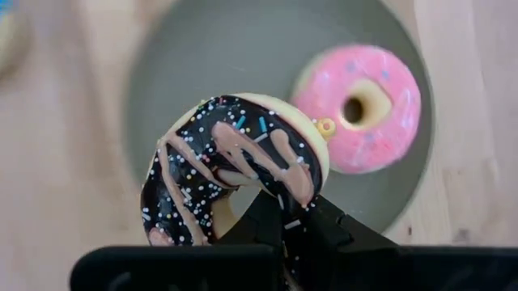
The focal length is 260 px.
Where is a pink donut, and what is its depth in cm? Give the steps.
Pixel: (358, 77)
Edges: (329, 51), (395, 160)
Span in pixels = √((395 - 329)² + (160 - 51)²) = 127 px
Real span ≈ 7.9 cm
Depth = focal length × real span / span in pixels = 260 × 7.9 / 127 = 16.2 cm
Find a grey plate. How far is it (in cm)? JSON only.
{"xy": [231, 45], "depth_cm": 17.8}
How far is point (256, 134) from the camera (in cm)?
8.6
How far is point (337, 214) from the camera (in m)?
0.073
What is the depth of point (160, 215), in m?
0.098
